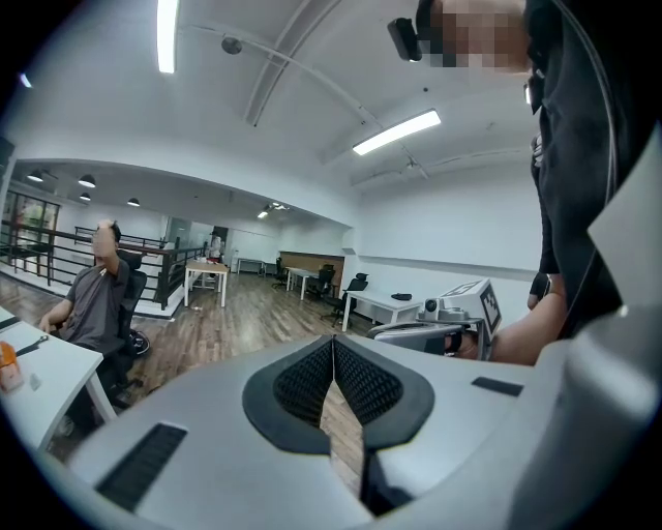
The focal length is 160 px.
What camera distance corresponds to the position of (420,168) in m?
2.25

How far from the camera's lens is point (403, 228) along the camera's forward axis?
288.9 cm

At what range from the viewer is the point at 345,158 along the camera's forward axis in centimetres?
289.9

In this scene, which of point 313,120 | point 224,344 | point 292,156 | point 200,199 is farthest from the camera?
point 200,199

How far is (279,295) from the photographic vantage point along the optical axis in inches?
179.06

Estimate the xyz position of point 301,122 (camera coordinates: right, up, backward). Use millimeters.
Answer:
(-491, 2329, -2123)

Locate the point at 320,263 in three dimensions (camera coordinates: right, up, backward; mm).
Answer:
(-338, -133, -5106)

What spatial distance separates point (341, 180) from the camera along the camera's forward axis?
11.369 ft

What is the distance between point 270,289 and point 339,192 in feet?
12.49

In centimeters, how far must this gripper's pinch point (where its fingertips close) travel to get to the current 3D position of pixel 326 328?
288.6

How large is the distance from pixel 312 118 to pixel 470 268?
3.49 metres

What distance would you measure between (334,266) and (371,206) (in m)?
1.97

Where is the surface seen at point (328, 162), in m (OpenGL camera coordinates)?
(-0.041, 2.051, -2.965)

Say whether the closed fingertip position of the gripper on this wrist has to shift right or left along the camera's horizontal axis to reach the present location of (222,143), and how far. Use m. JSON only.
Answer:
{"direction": "left", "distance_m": 1.775}

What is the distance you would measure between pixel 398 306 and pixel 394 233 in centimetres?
163.0

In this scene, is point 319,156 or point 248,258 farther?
point 248,258

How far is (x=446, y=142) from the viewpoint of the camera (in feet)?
5.86

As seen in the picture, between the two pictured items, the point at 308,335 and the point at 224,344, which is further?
the point at 308,335

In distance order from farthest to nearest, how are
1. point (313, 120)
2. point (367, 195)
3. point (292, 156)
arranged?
point (367, 195), point (292, 156), point (313, 120)

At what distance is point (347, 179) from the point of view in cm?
354.8

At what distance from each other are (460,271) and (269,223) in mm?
6360

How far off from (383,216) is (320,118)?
2.28 meters

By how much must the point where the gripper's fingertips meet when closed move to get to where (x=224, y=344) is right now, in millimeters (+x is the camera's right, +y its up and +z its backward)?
(-1341, -1022, -1497)

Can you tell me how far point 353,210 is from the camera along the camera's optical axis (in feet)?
12.19

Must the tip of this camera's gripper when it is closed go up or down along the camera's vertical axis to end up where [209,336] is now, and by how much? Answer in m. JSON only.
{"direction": "down", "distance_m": 0.981}

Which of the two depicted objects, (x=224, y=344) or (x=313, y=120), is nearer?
(x=224, y=344)

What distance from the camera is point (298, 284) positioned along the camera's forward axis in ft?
20.23
